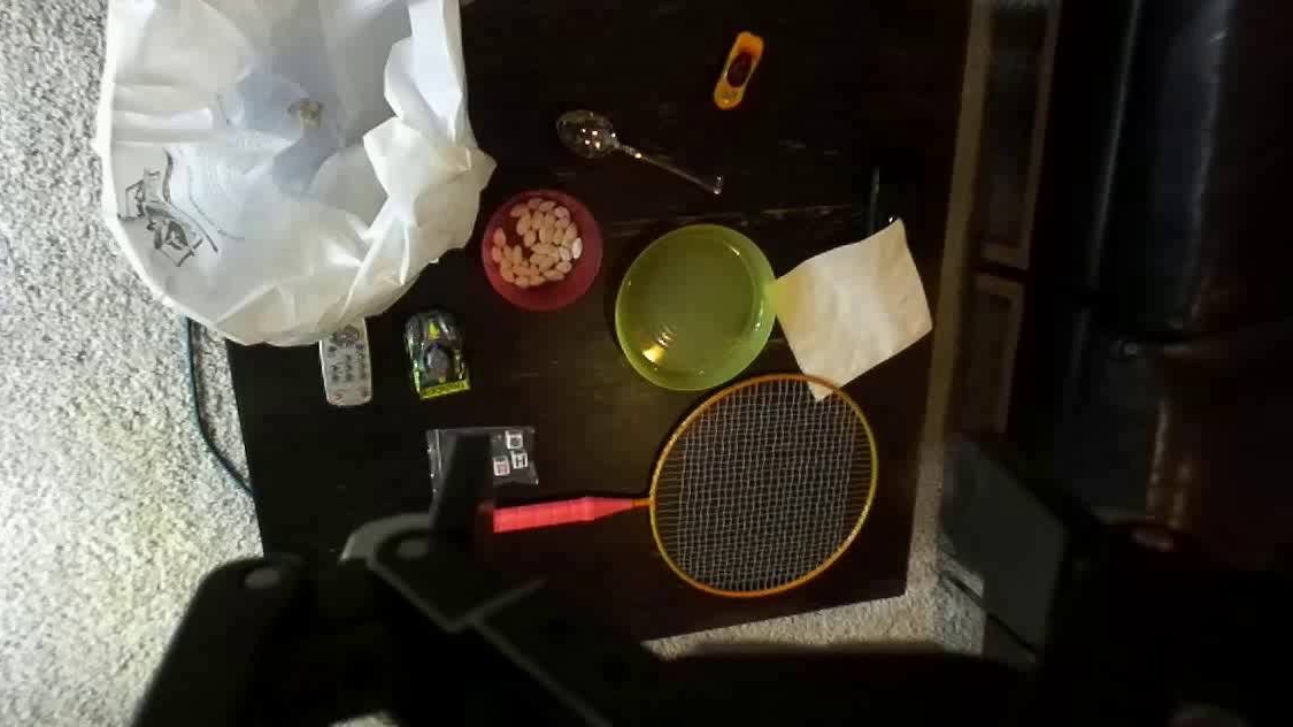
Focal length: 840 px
I'm about to grab the green bowl at (x=692, y=308). How wide is it?
approximately 18.0 centimetres
Looking at this photo, what's the depth of the spoon at (x=585, y=130)?
approximately 84.0 centimetres
